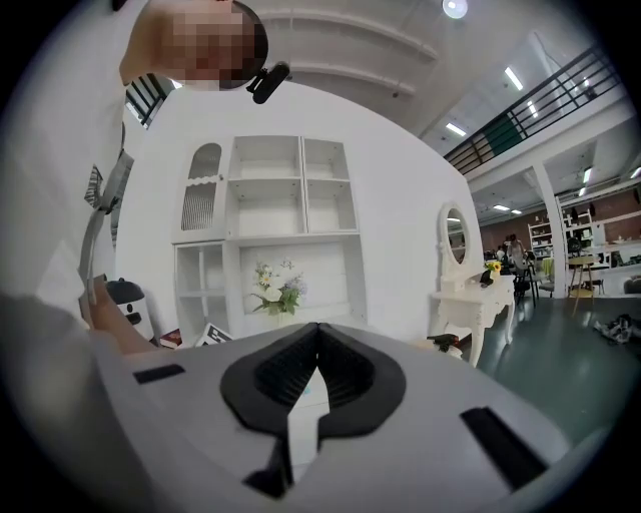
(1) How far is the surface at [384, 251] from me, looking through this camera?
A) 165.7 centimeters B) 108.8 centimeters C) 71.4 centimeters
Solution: B) 108.8 centimeters
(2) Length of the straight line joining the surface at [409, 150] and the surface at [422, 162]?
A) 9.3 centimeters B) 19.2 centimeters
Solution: B) 19.2 centimeters
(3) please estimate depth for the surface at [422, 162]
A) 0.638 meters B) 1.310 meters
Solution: B) 1.310 meters
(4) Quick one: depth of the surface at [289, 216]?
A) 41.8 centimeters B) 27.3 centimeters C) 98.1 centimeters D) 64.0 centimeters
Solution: C) 98.1 centimeters
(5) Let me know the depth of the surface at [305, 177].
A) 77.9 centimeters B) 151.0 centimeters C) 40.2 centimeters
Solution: A) 77.9 centimeters
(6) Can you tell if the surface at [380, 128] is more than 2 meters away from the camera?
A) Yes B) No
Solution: B) No
